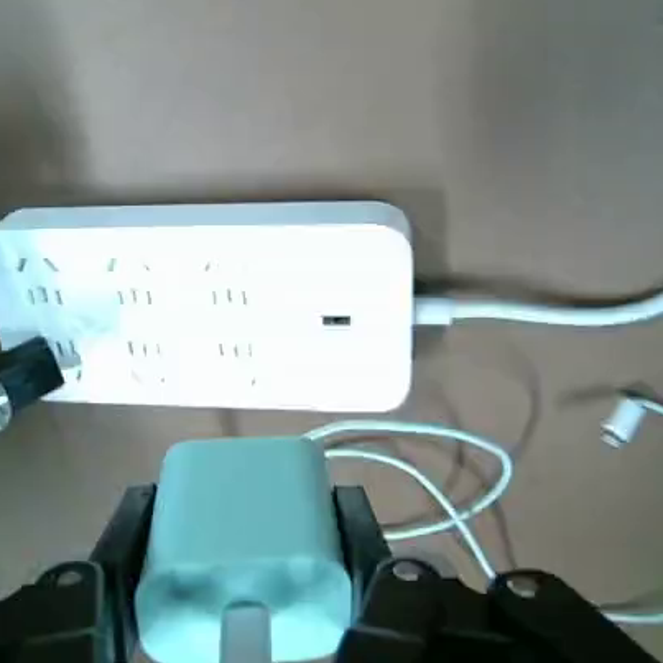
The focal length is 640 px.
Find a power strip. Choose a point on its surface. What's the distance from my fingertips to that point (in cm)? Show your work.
Where the fingertips would meet: at (251, 510), depth: about 15.6 cm
Power strip: at (264, 305), depth: about 25.9 cm
Forward = object depth - fingertip depth = 25.9 - 15.6 = 10.3 cm
Right of the fingertips: about -0.1 cm
Down from the fingertips: about -4.7 cm
Distance = sqrt(forward^2 + right^2 + down^2) = sqrt(10.3^2 + (-0.1)^2 + (-4.7)^2) = 11.3 cm
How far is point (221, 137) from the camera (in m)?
0.259
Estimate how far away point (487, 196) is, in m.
0.257
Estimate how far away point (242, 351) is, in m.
0.270
